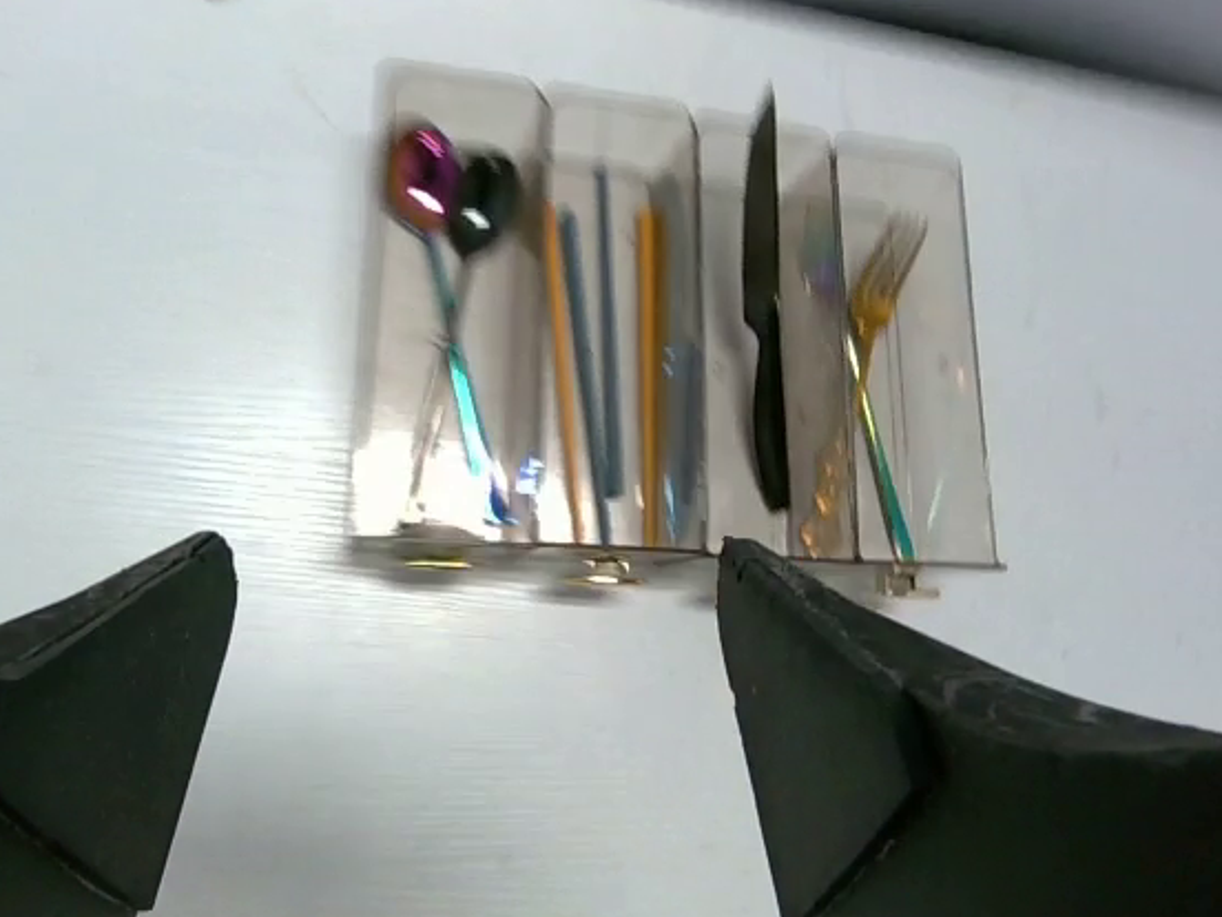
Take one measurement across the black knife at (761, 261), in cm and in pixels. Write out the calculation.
Actual size ≈ 20.1 cm
Edge pixels: (756, 123), (770, 508)
Apparent size = √((770 - 756)² + (508 - 123)²) = 385 px
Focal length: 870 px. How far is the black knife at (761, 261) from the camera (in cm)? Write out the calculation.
Distance from the camera = focal length · actual size / apparent size = 870 · 20.1 / 385 = 45.4 cm
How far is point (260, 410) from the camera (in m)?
0.423
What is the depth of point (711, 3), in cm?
53.0
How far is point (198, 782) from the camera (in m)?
0.386
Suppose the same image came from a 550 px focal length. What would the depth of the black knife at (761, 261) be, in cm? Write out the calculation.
Distance from the camera = focal length · actual size / apparent size = 550 · 20.1 / 385 = 28.7 cm
